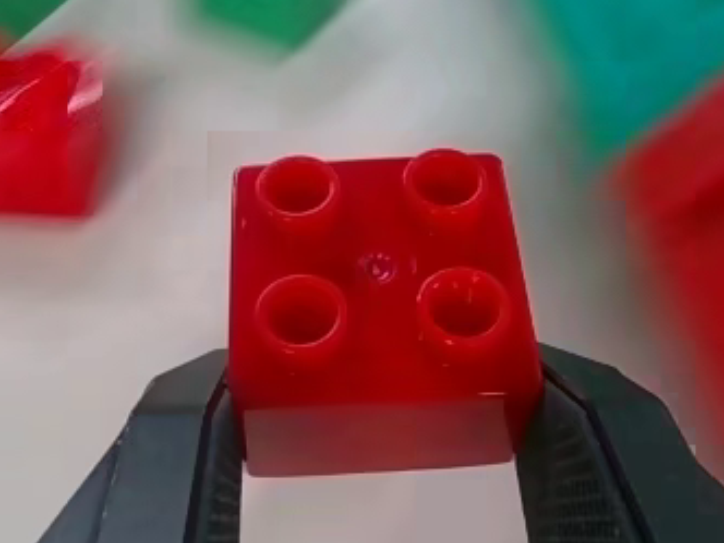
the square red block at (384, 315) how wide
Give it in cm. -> ~3.1 cm
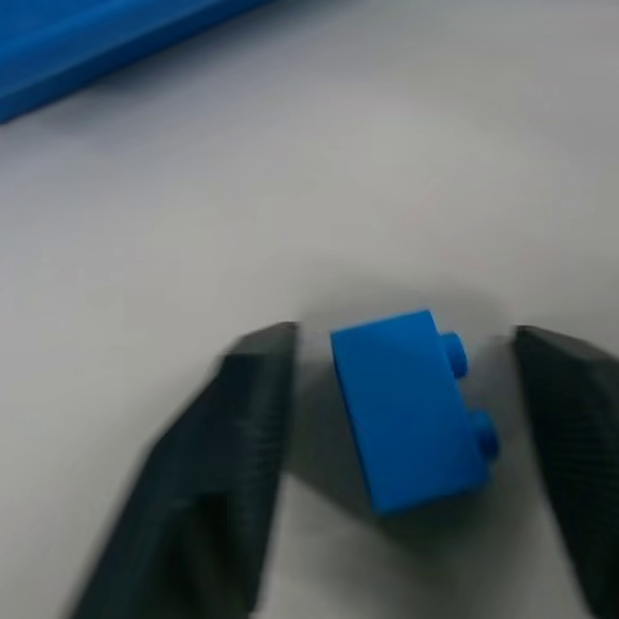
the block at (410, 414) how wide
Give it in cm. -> ~2.0 cm
